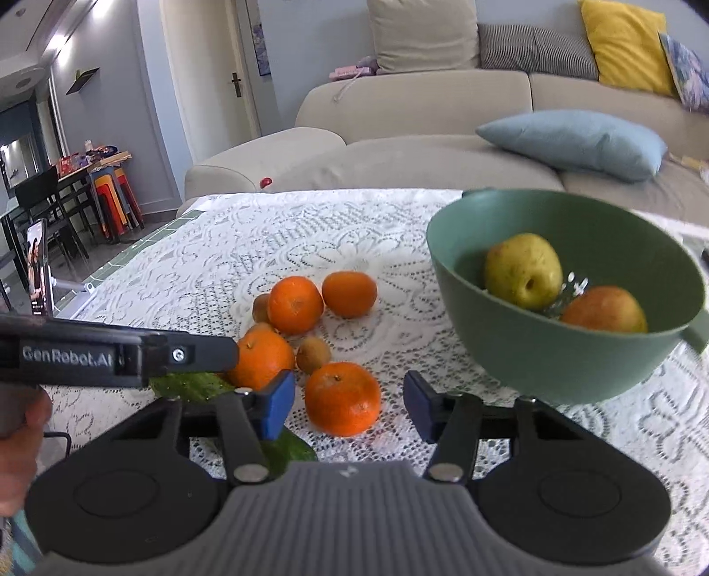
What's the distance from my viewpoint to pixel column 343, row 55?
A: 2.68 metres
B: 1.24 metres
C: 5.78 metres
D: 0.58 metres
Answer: B
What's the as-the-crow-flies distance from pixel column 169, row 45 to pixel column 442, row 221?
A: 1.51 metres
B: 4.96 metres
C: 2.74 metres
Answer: C
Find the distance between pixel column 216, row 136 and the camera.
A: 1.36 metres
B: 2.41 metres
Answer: B
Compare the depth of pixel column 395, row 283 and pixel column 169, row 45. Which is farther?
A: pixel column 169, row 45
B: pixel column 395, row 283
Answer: A
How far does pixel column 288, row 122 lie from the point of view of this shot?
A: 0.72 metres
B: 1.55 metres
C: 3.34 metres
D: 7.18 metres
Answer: B
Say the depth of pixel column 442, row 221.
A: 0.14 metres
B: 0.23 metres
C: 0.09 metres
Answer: B
